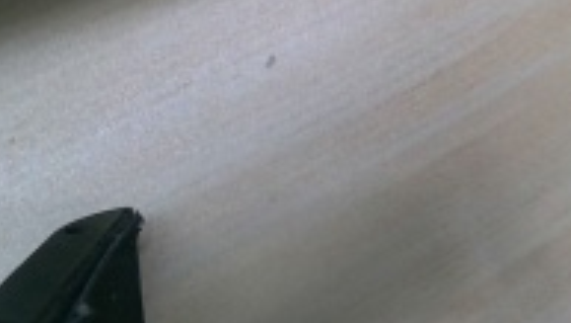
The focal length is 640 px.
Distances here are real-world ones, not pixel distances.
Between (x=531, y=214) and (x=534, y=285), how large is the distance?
14 millimetres

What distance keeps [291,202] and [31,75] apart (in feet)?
0.158

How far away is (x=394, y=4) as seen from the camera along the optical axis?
0.123m

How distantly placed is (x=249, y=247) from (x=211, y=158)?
17 mm

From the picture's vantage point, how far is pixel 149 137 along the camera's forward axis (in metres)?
0.109

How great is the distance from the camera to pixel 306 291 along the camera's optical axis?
110mm

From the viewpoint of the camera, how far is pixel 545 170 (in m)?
0.124

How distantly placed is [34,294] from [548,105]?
3.97 inches

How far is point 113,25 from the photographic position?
0.111 metres

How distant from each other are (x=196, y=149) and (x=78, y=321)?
0.046 metres

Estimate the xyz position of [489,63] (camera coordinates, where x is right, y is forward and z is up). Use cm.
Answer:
(3.9, 12.5, 1.9)

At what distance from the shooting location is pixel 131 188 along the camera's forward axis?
0.107 m

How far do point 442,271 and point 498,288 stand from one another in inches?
0.46

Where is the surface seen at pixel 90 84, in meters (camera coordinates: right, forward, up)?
(-0.033, 0.109, 0.013)

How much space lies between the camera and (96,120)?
108mm

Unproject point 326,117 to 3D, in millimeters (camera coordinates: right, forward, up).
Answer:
(7, 116, 8)

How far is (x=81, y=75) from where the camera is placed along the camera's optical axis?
10.9 centimetres

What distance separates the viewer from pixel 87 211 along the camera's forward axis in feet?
0.346
